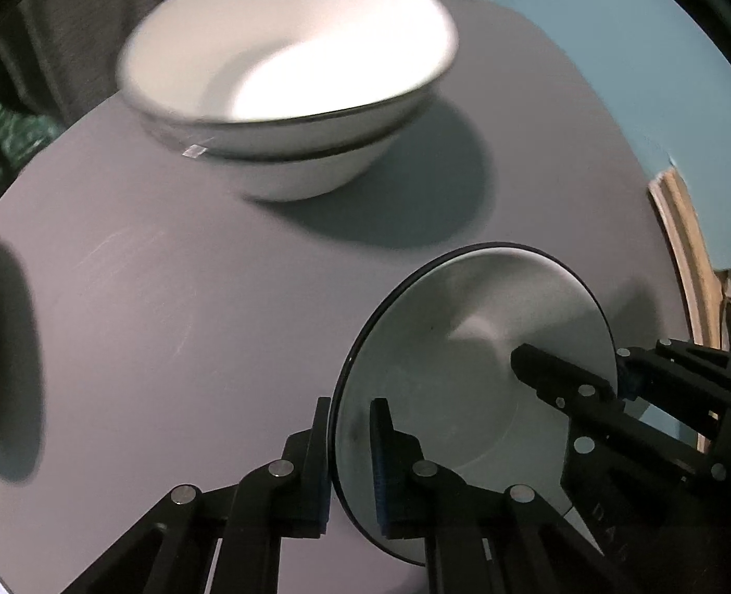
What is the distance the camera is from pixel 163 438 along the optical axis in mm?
118

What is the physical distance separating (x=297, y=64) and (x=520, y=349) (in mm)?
171

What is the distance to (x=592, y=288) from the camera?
6.62 inches

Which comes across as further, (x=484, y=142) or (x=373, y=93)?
(x=484, y=142)

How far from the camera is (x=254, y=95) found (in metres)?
0.123

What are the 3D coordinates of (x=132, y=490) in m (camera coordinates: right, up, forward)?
(-0.121, -0.098, 0.110)

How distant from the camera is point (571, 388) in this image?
9.6 centimetres

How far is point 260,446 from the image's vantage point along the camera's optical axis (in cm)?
12.6

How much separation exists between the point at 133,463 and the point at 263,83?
0.651 ft

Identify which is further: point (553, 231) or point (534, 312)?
point (553, 231)

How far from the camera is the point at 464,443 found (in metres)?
0.130

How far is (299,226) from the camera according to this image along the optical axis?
0.140m

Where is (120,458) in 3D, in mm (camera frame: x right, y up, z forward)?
(-125, -80, 111)

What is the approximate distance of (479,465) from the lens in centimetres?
13.0

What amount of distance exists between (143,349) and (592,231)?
0.271 m

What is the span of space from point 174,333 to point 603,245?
0.854 ft

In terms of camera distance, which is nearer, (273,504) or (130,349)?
(273,504)

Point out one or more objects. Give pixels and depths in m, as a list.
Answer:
- white bowl [477, 368]: 0.132 m
- grey table [169, 285]: 0.127 m
